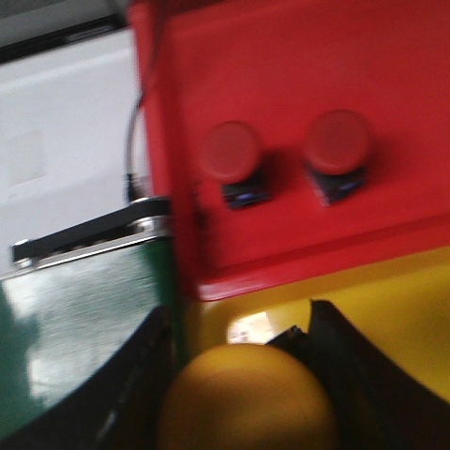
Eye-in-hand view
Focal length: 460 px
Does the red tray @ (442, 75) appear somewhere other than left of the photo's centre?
yes
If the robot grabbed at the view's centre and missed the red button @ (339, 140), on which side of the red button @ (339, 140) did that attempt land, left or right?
left
